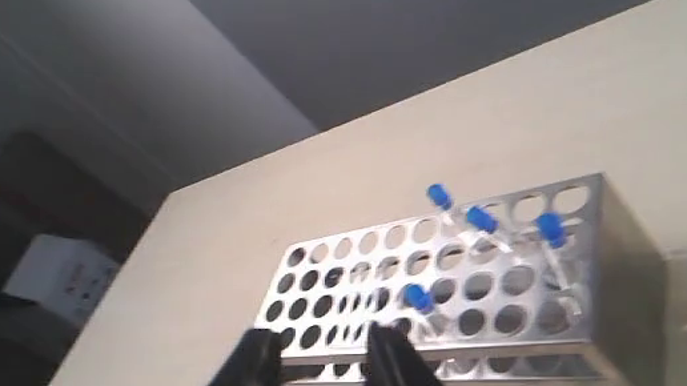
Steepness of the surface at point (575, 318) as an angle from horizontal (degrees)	7
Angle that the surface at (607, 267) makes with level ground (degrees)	89
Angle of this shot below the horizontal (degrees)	27
